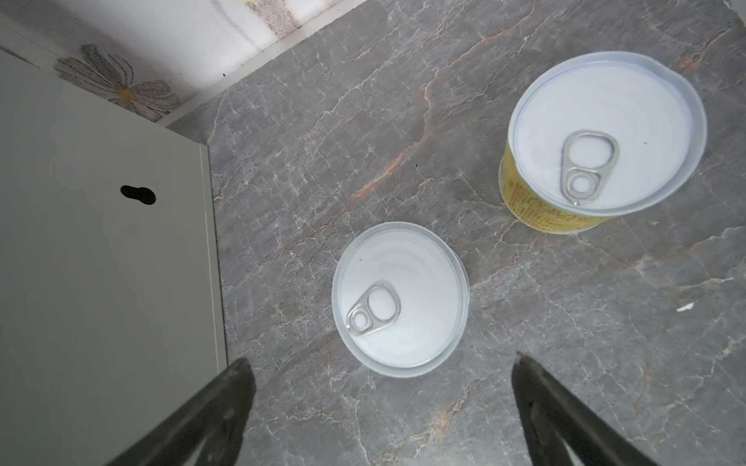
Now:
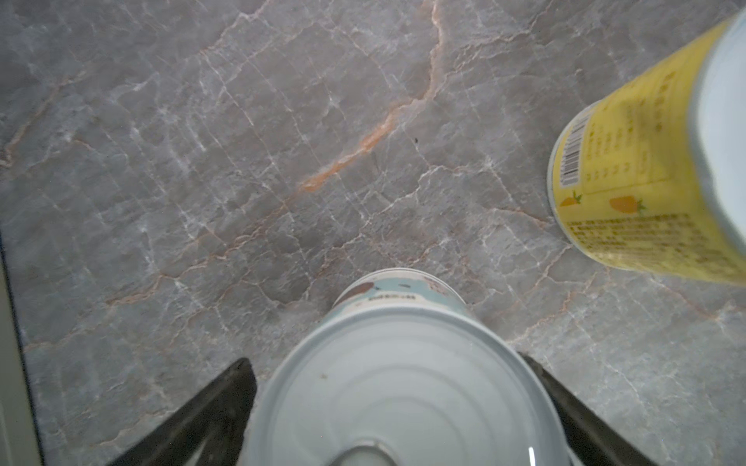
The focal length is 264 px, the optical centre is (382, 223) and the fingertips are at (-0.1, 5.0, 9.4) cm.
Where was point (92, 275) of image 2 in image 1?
[253, 250]
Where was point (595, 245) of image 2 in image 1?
[523, 215]
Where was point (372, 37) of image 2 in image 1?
[391, 112]
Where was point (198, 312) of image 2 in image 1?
[300, 268]
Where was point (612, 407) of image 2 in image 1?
[555, 330]
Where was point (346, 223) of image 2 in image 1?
[377, 215]
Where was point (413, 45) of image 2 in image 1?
[414, 113]
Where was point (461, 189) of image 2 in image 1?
[443, 190]
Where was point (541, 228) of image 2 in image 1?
[496, 210]
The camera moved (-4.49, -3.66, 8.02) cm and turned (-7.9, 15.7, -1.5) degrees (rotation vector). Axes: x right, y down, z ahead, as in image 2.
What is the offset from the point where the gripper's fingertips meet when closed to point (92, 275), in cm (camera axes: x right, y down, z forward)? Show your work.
Same point in image 1: (253, 250)
Lens distortion: small
Without the rotation = (253, 250) rotated by (7.9, -15.7, 1.5) degrees = (147, 210)
Parallax in y = 210 - 275 = -65 px
Pixels from centre = 210 - 223 = -13 px
Depth = (focal length × move down - pixels from centre × move ahead) / parallax = (264 × (-3.66) - (-13) × 8.02) / (-65) = (-966.24 - (-104.26)) / (-65) = -861.98 / (-65) = 13.3 cm
Right of the camera = (x - centre x) × depth / focal length = (92 - 382) × 13.3 / 264 = -14.6 cm
Down from the camera = (y - centre y) × depth / focal length = (275 - 223) × 13.3 / 264 = 2.6 cm
Offset = (right, down, depth) - fingertips = (-14.6, 2.6, 13.3) - (-0.1, 5.0, 9.4) = (-14.5, -2.4, 3.9) cm
Would closing now pinch that exact spot? no
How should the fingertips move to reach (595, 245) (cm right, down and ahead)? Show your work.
Same point in image 1: (523, 215)
Lens distortion: small
Without the rotation = (523, 215) rotated by (7.9, -15.7, 1.5) degrees = (442, 183)
Parallax in x = 442 - 595 = -153 px
Pixels from centre = 442 - 382 = 60 px
Depth = (focal length × move right - pixels from centre × move ahead) / parallax = (264 × (-4.49) - 60 × 8.02) / (-153) = (-1185.36 - 481.2) / (-153) = -1666.56 / (-153) = 10.9 cm
Right of the camera = (x - centre x) × depth / focal length = (595 - 382) × 10.9 / 264 = 8.8 cm
Down from the camera = (y - centre y) × depth / focal length = (245 - 223) × 10.9 / 264 = 0.9 cm
Offset = (right, down, depth) - fingertips = (8.8, 0.9, 10.9) - (-0.1, 5.0, 9.4) = (8.9, -4.1, 1.5) cm
Would closing now pinch that exact spot? no
